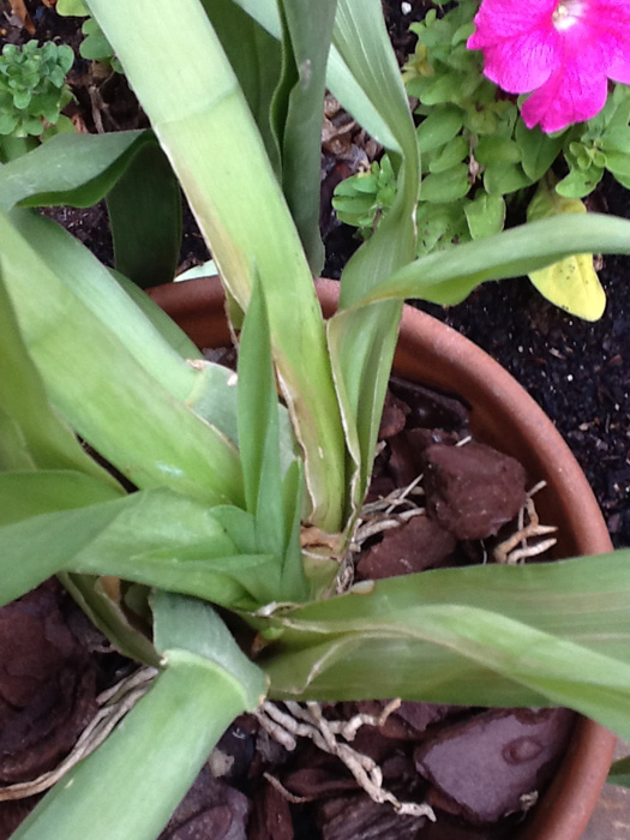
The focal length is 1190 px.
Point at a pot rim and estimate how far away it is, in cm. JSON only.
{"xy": [523, 445], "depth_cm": 39.0}
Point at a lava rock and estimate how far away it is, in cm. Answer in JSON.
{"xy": [493, 761], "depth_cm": 35.9}
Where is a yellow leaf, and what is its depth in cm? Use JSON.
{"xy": [570, 270], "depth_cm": 48.8}
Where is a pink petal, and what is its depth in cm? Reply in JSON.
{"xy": [565, 100], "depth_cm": 42.8}
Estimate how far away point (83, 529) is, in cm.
25.0
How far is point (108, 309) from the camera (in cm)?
32.4
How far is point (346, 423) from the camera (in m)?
0.320
